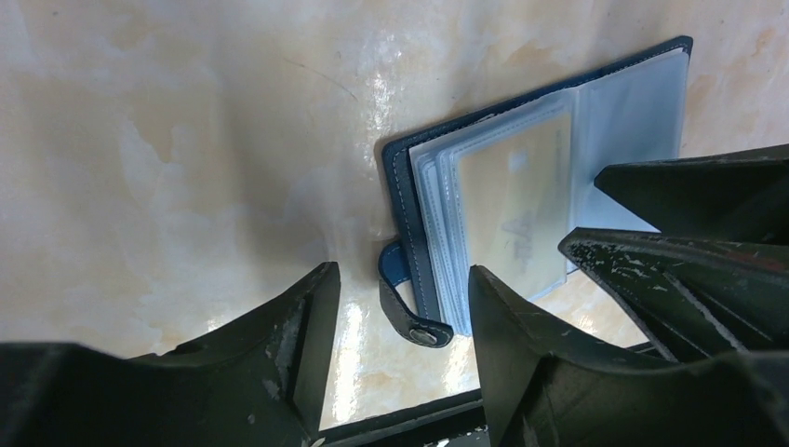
Q1. aligned with the gold card within 0.03 m?
A1. no

Q2. The gold card — how far ahead of the fingertips along the approach axis (m)?
A2. 0.037 m

